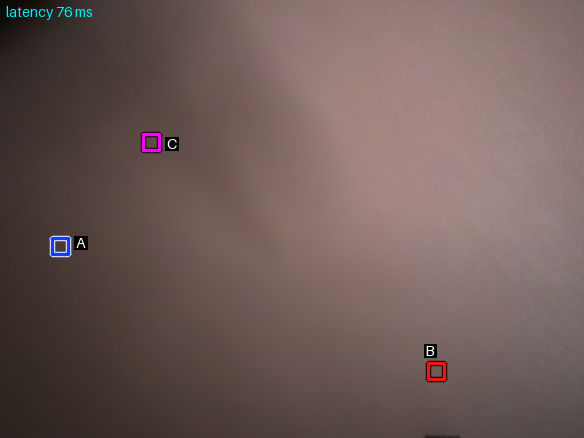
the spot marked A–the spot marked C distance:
4.3 cm
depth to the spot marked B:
25.4 cm
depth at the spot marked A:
24.8 cm
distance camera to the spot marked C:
24.1 cm
